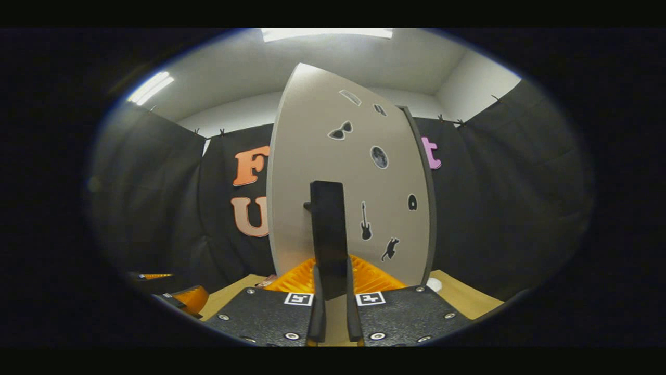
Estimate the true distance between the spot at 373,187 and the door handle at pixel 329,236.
0.088 m
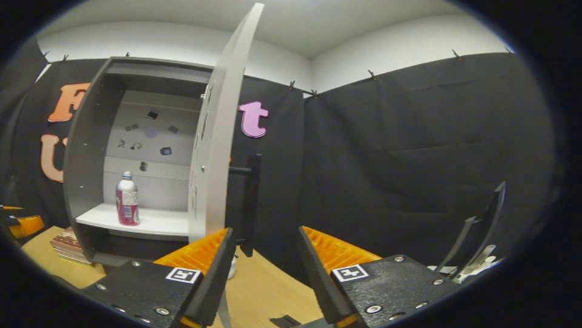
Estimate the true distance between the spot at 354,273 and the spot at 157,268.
0.090 m
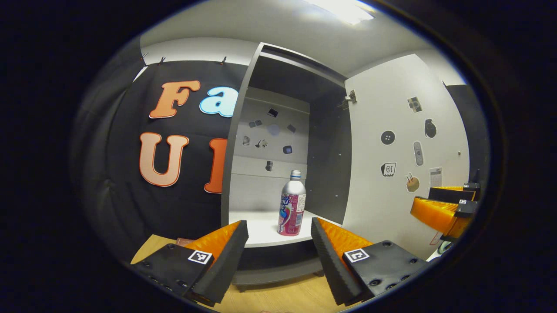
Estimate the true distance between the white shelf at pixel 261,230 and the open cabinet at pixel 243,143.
0.379 m
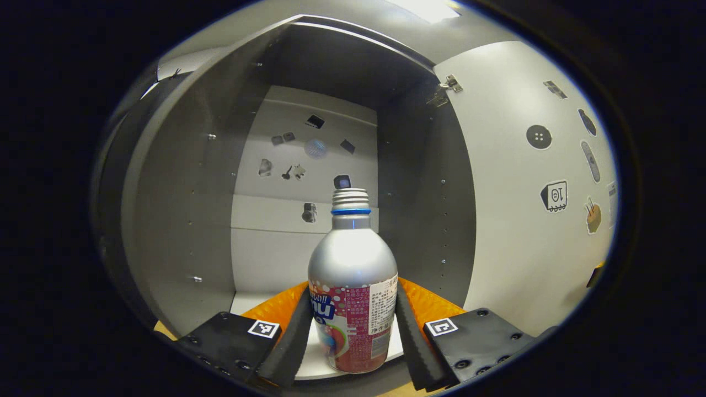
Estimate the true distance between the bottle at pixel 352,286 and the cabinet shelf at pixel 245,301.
0.313 m
